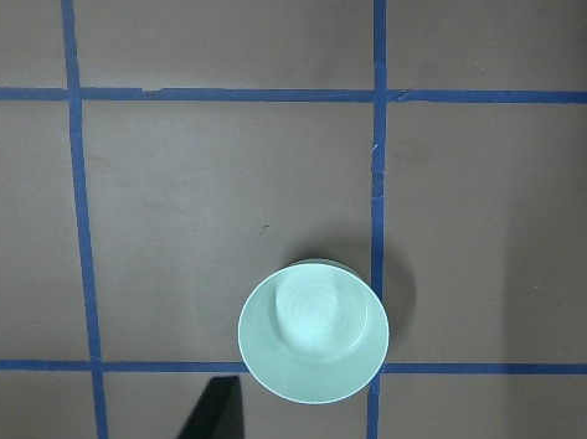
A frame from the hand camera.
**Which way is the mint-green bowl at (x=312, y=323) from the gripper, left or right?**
I'd say left.

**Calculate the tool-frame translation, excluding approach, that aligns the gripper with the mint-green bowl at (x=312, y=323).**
It's 0.064 metres left and 0.105 metres down.

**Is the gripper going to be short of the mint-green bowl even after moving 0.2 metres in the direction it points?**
yep

